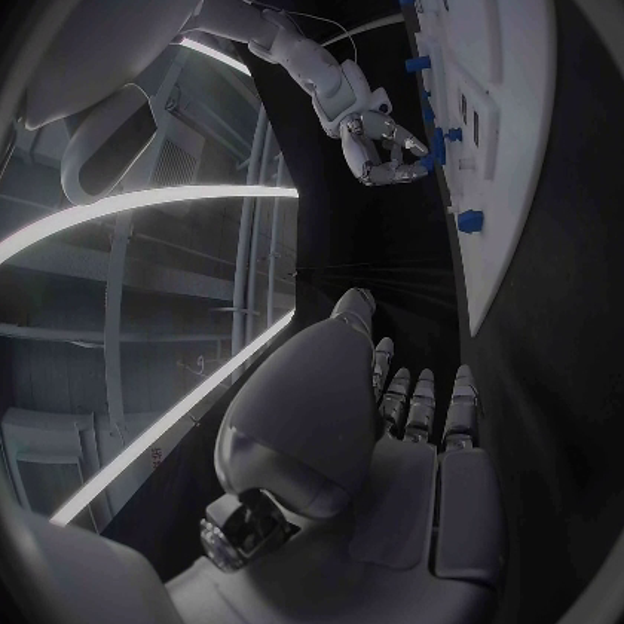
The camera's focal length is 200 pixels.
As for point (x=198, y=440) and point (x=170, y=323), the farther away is point (x=170, y=323).
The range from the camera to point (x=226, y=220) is 2.45 meters.
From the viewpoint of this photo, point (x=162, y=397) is 1.88 meters away.
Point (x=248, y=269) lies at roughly 2.47 meters from the camera.
